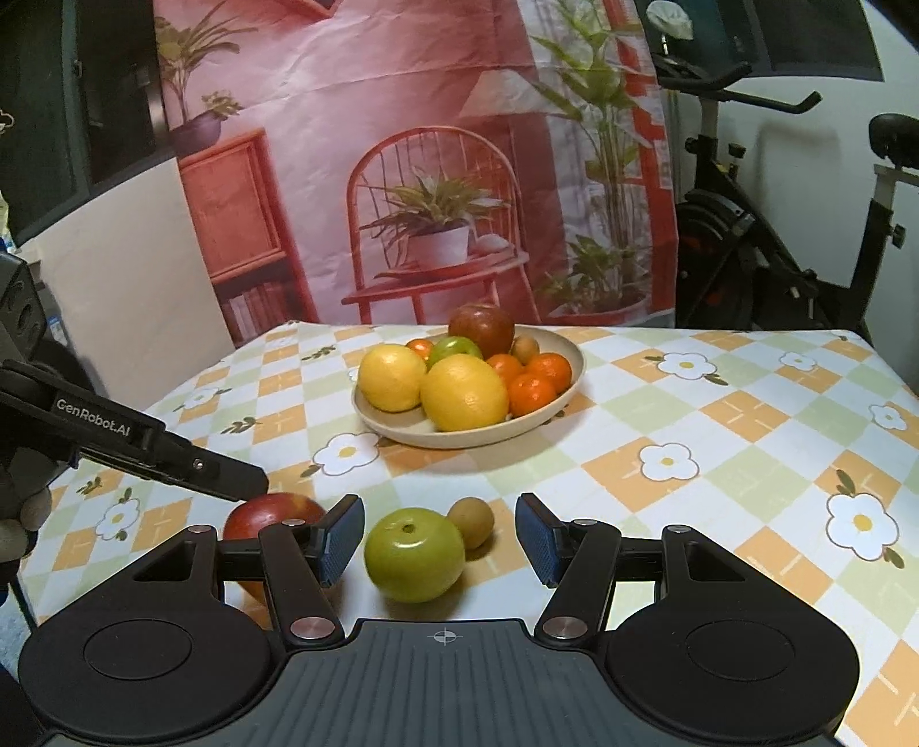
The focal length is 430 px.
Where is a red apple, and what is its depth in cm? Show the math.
Position in the image: (486, 325)
Edges: (457, 309), (510, 346)
Span in the image = sqrt((510 - 457)^2 + (346 - 309)^2) = 65 px
True span: about 5.8 cm
Distance = focal length * true span / span in the image = 430 * 5.8 / 65 = 38.4 cm
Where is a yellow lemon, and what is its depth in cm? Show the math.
Position in the image: (464, 395)
Edges: (421, 398), (504, 385)
Span in the image = sqrt((504 - 421)^2 + (398 - 385)^2) = 84 px
True span: about 5.8 cm
Distance = focal length * true span / span in the image = 430 * 5.8 / 84 = 29.7 cm
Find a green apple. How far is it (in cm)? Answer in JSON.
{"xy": [413, 551], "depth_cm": 17.9}
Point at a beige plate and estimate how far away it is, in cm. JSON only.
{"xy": [413, 434], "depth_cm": 28.3}
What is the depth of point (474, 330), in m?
0.367
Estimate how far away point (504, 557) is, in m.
0.211
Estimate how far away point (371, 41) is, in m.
0.679
